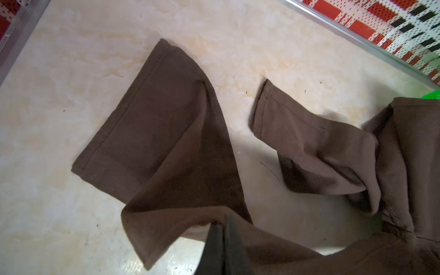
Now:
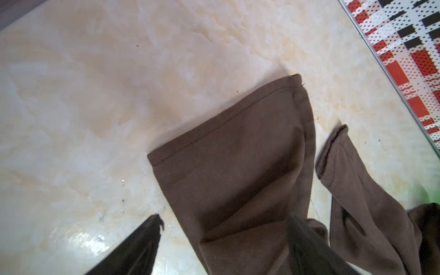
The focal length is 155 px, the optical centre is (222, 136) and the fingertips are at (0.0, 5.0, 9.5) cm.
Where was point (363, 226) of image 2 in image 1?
[294, 160]
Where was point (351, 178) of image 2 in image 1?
[281, 124]
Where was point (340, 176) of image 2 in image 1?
[268, 126]
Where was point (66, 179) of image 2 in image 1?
[50, 226]
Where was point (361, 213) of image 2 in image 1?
[289, 149]
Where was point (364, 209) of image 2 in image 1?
[293, 145]
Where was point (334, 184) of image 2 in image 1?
[263, 134]
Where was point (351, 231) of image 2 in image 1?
[297, 167]
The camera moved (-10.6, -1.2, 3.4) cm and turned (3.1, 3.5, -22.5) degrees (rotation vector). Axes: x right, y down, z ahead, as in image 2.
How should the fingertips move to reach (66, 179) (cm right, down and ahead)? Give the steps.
Same point in image 1: (50, 226)
Lens distortion: small
Corrected for the turn = (50, 226) rotated by (-3.1, -3.5, 22.5) degrees = (-3, 162)
Disparity in x = -3 - 66 = -69 px
Pixels from centre = -3 - 222 = -225 px
Depth = (focal length * move right - pixels from centre * move ahead) / disparity = (155 * (-10.6) - (-225) * 3.4) / (-69) = (-1643 - (-765)) / (-69) = -878 / (-69) = 12.7 cm
Right of the camera: about -12.9 cm
Down from the camera: about 3.3 cm
From the fingertips = (right, down, depth) - fingertips = (-12.9, 3.3, 12.7) - (0.0, 5.0, 9.5) = (-12.9, -1.7, 3.2) cm
If I closed now, would that point be between the fingertips? no
